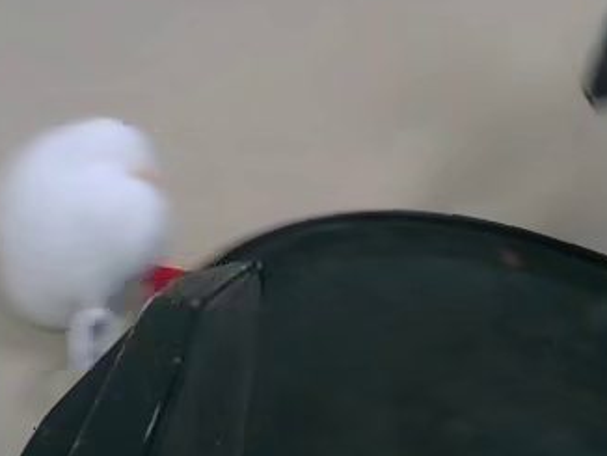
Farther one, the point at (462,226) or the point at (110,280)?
It would be the point at (462,226).
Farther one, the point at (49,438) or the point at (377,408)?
It would be the point at (377,408).
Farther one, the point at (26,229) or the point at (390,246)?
It would be the point at (390,246).
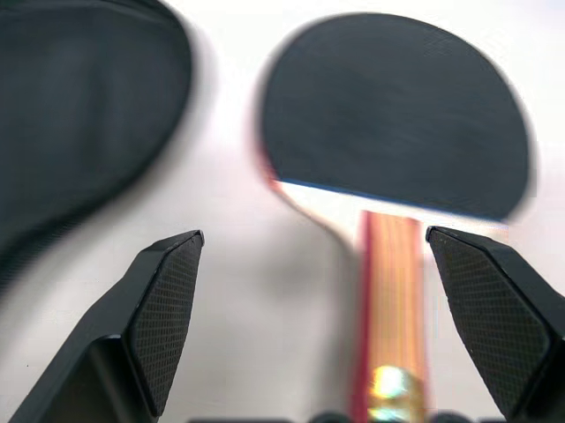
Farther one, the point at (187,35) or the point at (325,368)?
It would be the point at (187,35).
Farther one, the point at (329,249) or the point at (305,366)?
It would be the point at (329,249).
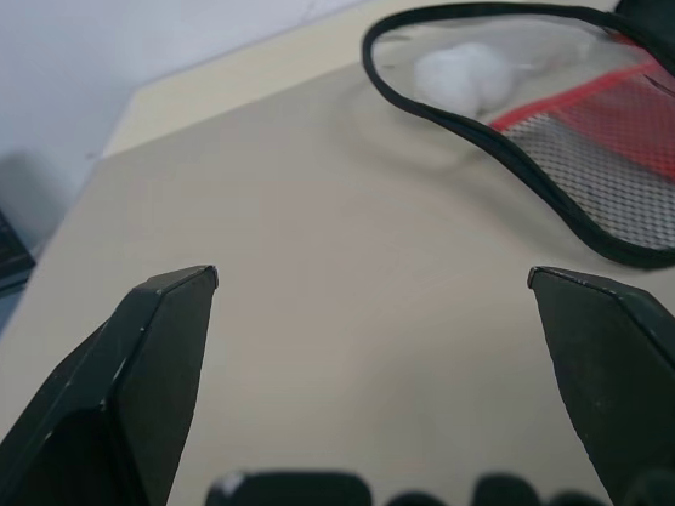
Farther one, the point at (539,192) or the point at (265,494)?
It would be the point at (539,192).
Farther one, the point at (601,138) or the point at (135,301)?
It would be the point at (601,138).
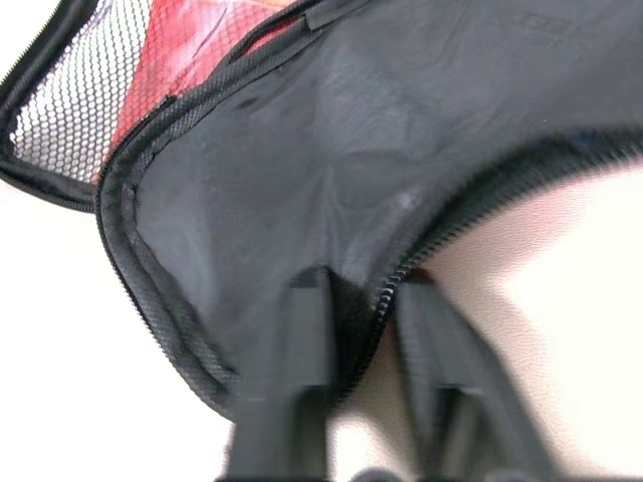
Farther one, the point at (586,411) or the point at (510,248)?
It would be the point at (510,248).
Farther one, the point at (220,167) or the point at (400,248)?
It would be the point at (220,167).
